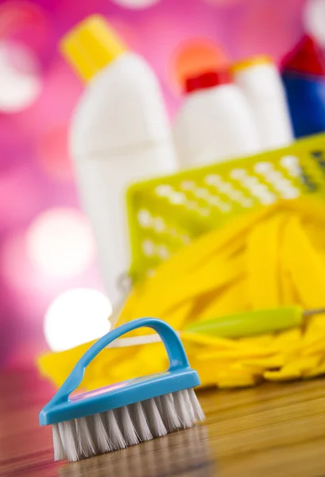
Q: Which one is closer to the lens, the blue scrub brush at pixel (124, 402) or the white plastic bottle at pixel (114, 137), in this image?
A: blue scrub brush
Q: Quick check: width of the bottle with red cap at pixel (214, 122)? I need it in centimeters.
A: 8.4
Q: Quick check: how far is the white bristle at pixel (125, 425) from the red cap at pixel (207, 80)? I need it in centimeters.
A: 46.9
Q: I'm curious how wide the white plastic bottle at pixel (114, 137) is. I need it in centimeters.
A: 9.0
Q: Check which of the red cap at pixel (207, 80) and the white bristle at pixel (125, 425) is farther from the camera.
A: red cap
